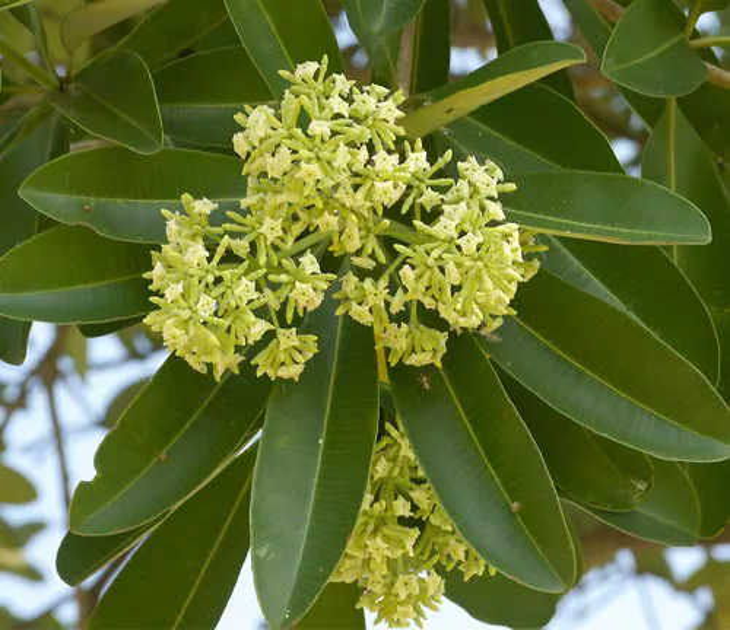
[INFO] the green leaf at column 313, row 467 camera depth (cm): 59.4
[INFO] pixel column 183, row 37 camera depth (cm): 73.6
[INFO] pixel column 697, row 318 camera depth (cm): 64.2
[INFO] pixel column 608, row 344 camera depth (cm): 61.5
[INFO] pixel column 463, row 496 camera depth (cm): 59.2
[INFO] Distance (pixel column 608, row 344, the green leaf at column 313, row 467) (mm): 108
